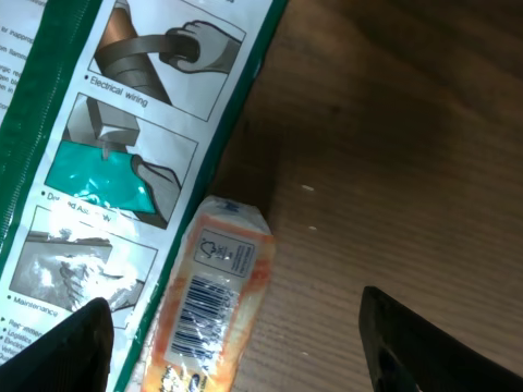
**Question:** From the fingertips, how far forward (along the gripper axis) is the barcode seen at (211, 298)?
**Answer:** Around 1.2 centimetres

